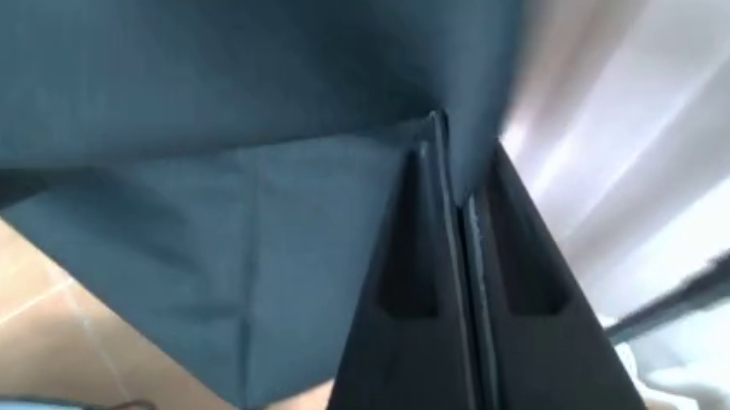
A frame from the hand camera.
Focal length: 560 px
Which of pixel (596, 159) or pixel (722, 121) is the shorter distance from the camera?
Answer: Pixel (722, 121).
Depth of pixel (26, 297) from the viewer?
Answer: 45.9 inches.
Would you say pixel (71, 307) lies more than 21 inches from where the camera is? Yes or no?
Answer: Yes.
If I'm looking through this camera, how far away is pixel (102, 355)?
Answer: 44.7 inches.
What depth would a depth sensor at the camera report for pixel (99, 374)?
Answer: 44.3 inches.
Are the camera and pixel (138, 354) separated by more than 20 inches? Yes or no?
Answer: Yes.
